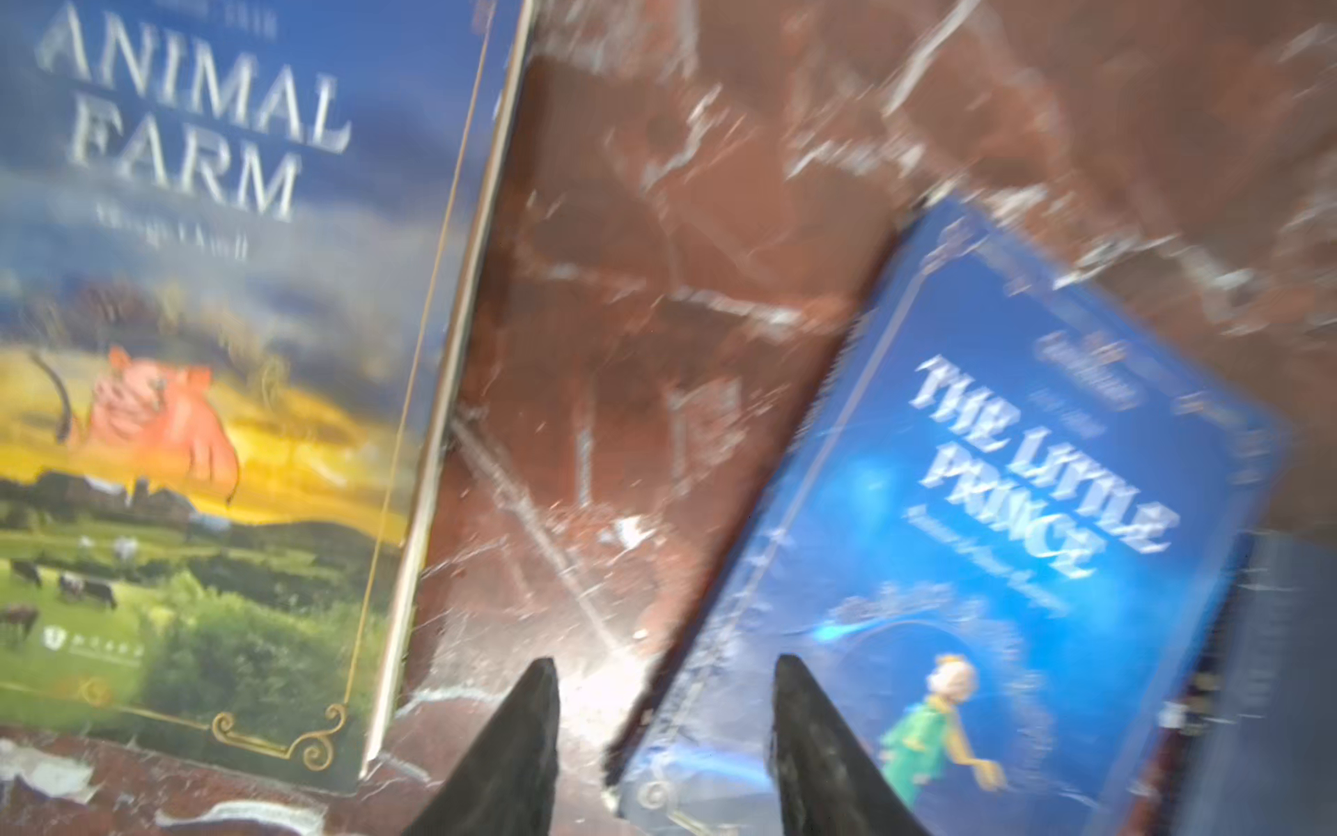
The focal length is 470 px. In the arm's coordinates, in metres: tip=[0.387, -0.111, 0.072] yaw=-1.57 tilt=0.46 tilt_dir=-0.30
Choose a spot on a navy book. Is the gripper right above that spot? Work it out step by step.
Navy book: at (1023, 480)
Where the gripper would land: (639, 570)
Offset right in the picture ≈ 0.126 m
Offset up in the picture ≈ 0.028 m
Picture right, in the arm's axes = (cos(yaw), sin(yaw)) = (cos(-1.57), sin(-1.57)) = (0.001, -1.000)
Picture up, in the arm's axes = (-sin(yaw), cos(yaw)) = (1.000, 0.001)
Move = offset right × picture right + offset up × picture up = 0.126 × (0.001, -1.000) + 0.028 × (1.000, 0.001) = (0.028, -0.126) m
Goal = tip + move = (0.387, -0.111) + (0.028, -0.126) = (0.415, -0.237) m
Distance to move = √(0.028² + (-0.126)²) = 0.129 m
Lined up (within 0.02 m)? 0.129 ≥ 0.02, so no
